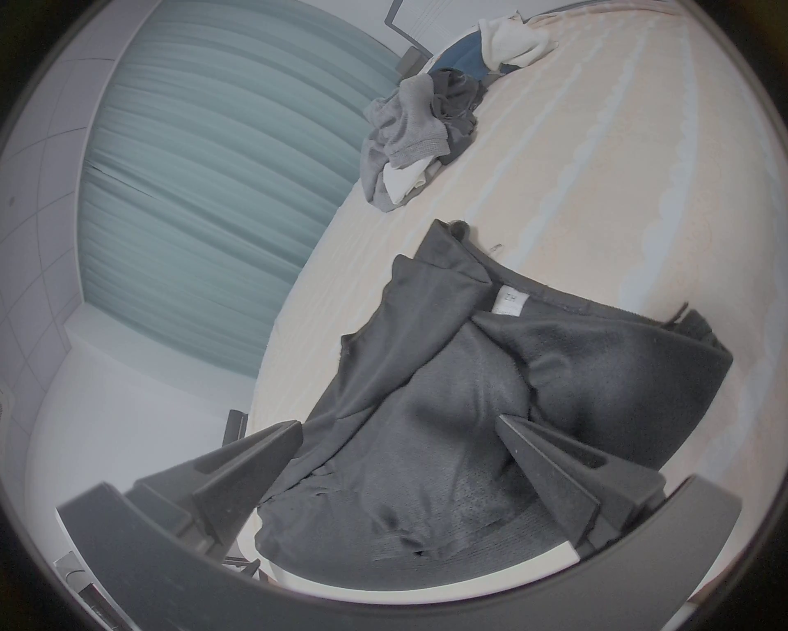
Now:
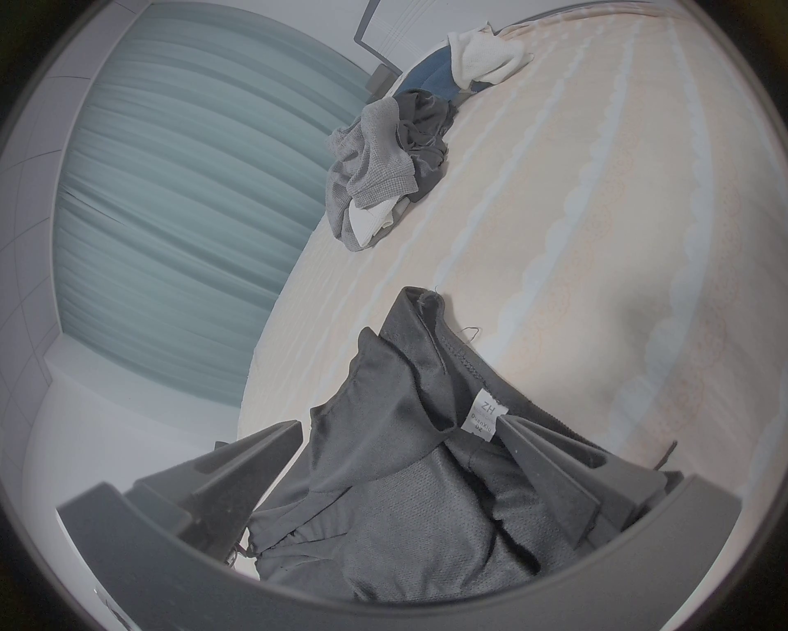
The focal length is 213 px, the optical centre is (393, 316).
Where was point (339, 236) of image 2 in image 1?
[371, 199]
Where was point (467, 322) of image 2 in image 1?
[491, 244]
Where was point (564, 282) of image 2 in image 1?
[571, 204]
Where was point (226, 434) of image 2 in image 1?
[241, 403]
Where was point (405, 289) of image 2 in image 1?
[437, 220]
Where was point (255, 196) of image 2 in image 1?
[283, 172]
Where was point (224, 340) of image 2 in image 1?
[246, 311]
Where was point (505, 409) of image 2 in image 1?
[525, 295]
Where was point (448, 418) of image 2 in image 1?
[475, 305]
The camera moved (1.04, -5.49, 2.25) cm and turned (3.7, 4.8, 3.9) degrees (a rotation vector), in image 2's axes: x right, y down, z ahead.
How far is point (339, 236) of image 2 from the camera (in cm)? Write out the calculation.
Match in image 1: (371, 199)
Lens distortion: too large to triangulate
Estimated depth ≈ 39.6 cm
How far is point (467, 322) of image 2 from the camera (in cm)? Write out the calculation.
Match in image 1: (491, 244)
Lens distortion: too large to triangulate
Estimated depth ≈ 13.8 cm
